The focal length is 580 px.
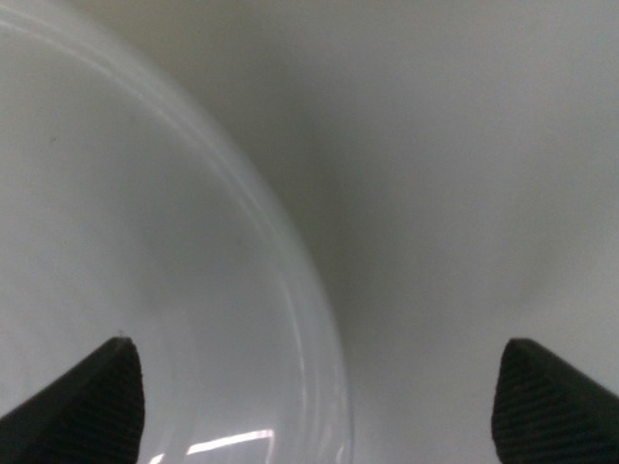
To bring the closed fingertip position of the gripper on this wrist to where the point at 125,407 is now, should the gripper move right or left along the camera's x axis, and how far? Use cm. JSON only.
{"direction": "left", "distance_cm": 3.6}

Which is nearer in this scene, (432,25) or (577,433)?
(577,433)

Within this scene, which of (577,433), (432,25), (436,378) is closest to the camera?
(577,433)

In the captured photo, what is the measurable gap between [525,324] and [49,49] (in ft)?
0.377

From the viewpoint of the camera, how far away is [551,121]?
0.383 feet

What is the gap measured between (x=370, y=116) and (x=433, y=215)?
0.081 ft

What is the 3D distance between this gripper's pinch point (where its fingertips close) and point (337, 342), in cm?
1.8

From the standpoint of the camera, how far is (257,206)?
122mm

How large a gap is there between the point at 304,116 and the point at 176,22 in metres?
0.031

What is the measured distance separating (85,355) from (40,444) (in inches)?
2.41

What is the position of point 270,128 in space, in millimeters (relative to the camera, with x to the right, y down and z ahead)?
(-8, -21, 119)

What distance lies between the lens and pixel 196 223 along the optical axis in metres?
0.123

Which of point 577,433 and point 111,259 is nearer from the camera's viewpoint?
point 577,433

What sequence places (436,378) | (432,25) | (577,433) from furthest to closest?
1. (436,378)
2. (432,25)
3. (577,433)

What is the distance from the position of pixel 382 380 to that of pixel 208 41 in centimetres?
8.4

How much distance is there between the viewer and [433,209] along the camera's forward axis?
0.403ft

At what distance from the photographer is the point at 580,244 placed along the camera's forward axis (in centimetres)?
12.4

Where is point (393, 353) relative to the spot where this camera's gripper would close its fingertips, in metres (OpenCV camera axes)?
(0.018, -0.005, 0.015)

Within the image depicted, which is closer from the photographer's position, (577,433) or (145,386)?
(577,433)

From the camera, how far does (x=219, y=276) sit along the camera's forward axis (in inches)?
5.01

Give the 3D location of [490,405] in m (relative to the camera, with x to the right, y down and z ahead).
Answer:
(0.042, 0.041, 0.139)

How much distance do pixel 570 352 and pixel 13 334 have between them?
12.7cm

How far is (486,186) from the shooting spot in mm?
121

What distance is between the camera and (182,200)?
12.2 cm

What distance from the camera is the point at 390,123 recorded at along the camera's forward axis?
117mm

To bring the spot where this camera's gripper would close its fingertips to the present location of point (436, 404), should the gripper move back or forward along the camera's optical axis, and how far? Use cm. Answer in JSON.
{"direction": "forward", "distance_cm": 1.9}

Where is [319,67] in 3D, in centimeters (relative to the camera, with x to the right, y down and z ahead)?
(0.2, -3.2, 11.4)
